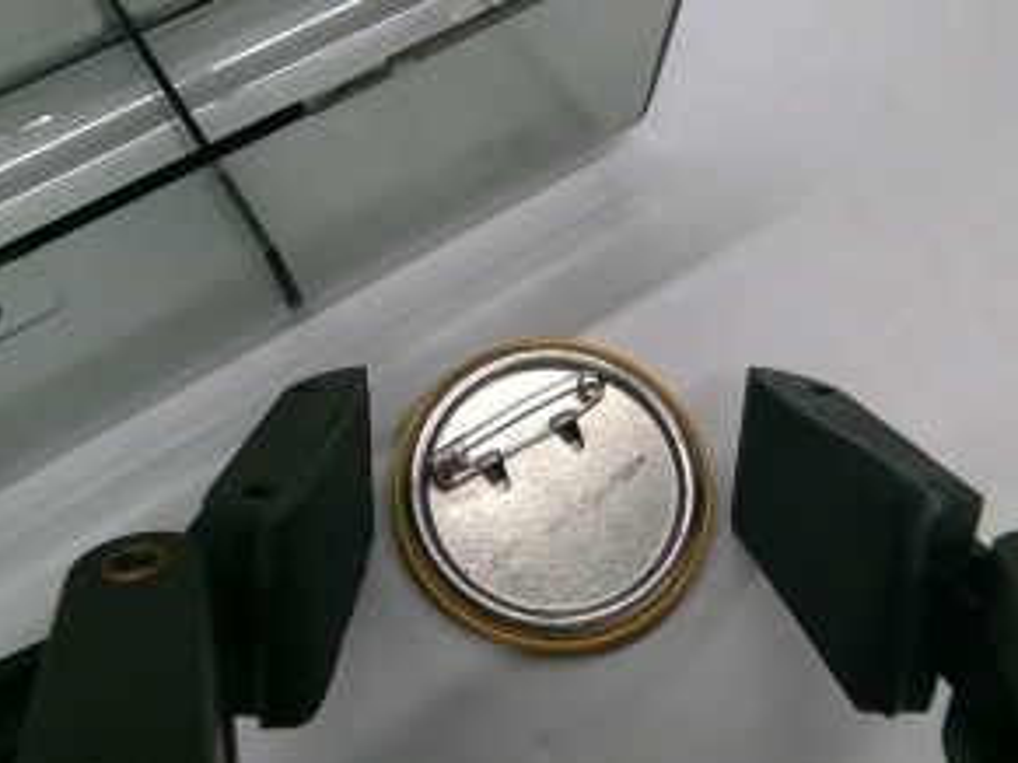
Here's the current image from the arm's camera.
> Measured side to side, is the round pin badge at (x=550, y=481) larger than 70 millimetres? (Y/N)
N
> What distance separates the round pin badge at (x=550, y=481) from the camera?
106 millimetres
